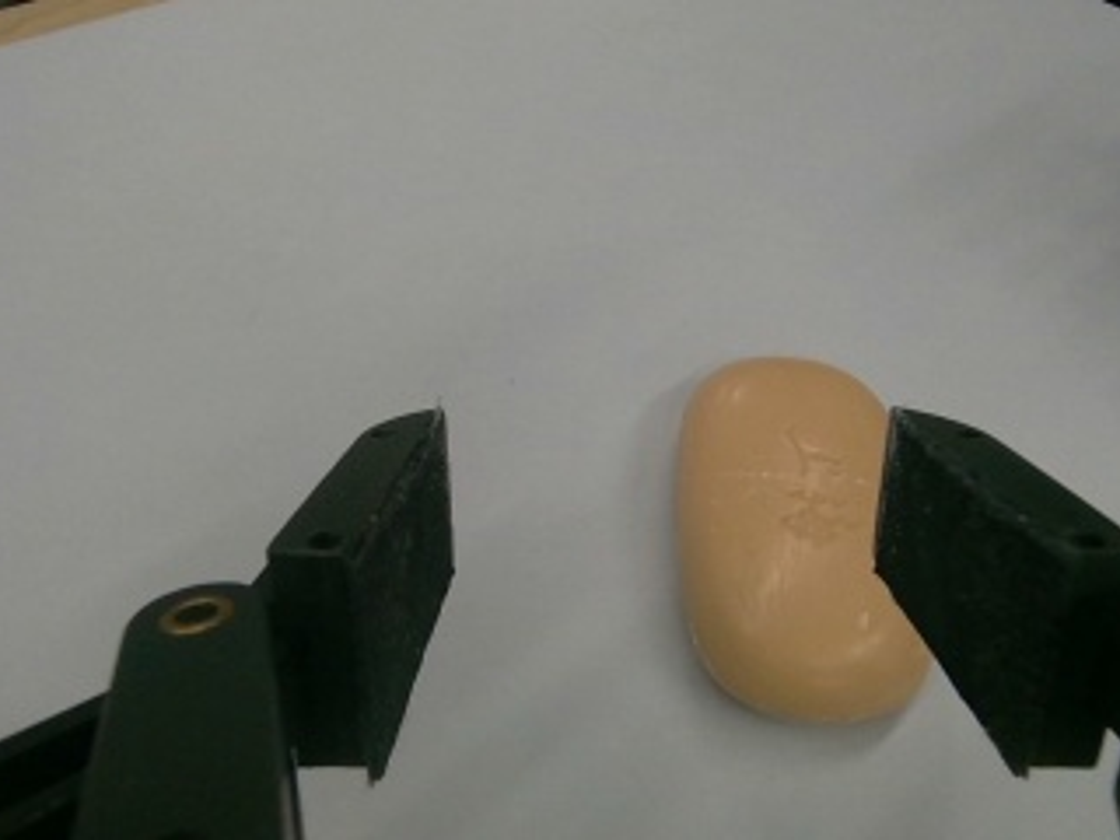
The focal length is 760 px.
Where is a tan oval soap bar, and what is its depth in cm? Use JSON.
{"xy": [813, 652], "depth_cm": 15.2}
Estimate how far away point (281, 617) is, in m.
0.07
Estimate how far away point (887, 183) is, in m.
0.27
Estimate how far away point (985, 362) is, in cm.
22.6
